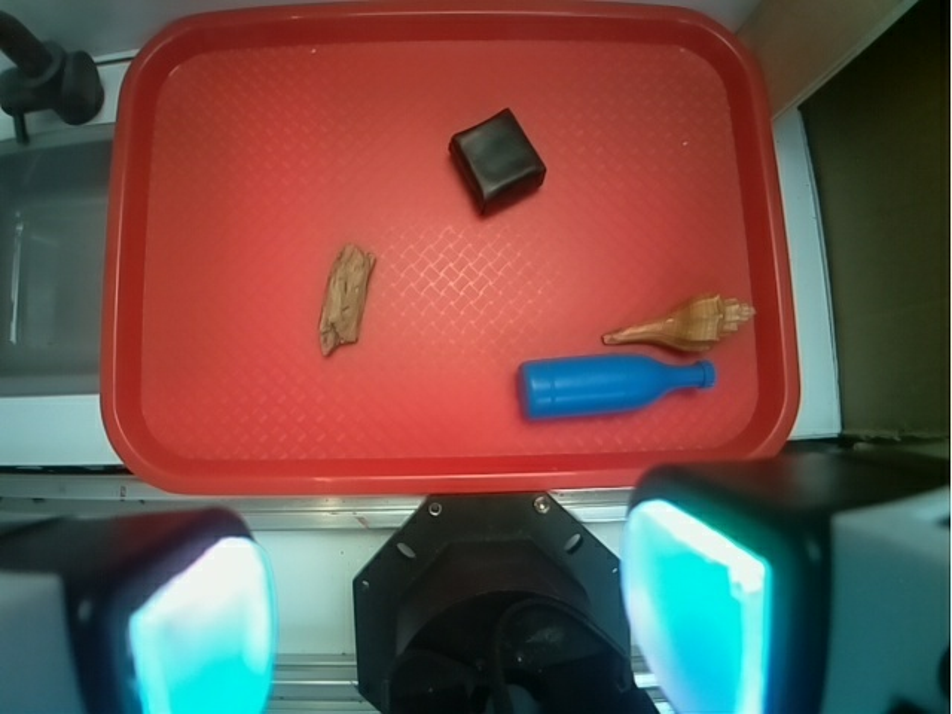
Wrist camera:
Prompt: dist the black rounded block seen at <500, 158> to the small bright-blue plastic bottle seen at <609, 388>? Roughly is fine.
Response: 14 cm.

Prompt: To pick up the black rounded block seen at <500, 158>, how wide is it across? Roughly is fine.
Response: 4 cm.

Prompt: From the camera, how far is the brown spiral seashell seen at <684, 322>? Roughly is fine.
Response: 28 cm.

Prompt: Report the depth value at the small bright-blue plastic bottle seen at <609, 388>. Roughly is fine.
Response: 27 cm.

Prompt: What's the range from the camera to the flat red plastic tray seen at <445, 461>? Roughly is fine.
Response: 28 cm.

